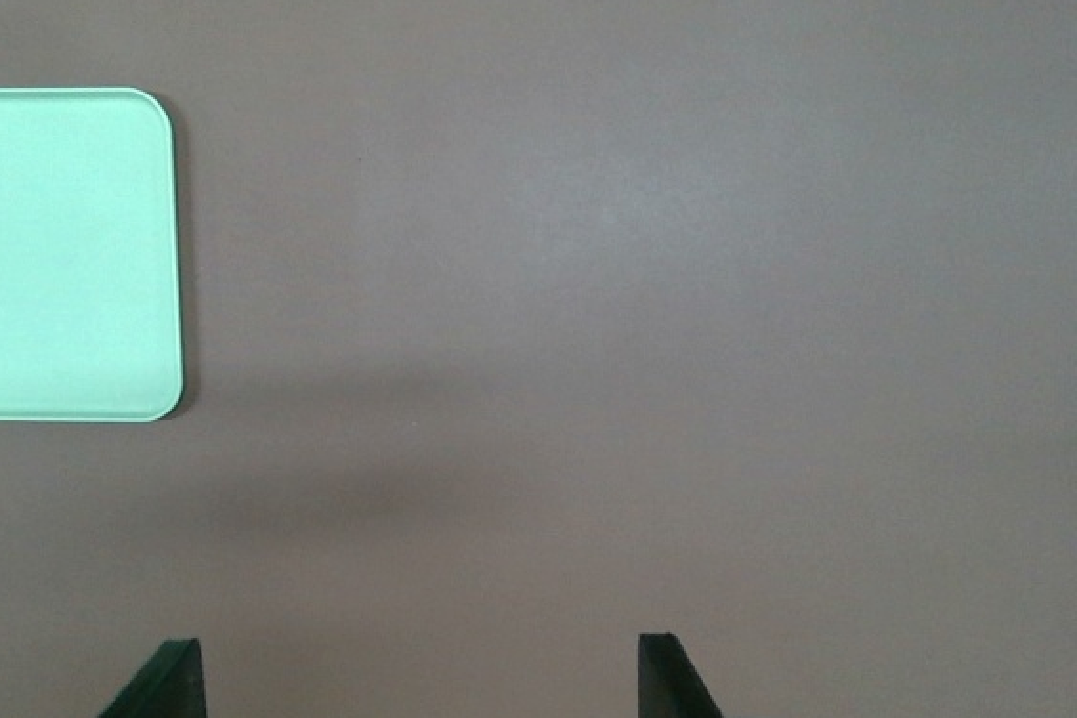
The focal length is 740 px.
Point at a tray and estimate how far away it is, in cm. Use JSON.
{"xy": [18, 296], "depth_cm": 60.4}
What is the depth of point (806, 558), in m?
0.615
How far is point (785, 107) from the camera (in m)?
0.569
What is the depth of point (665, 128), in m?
0.574
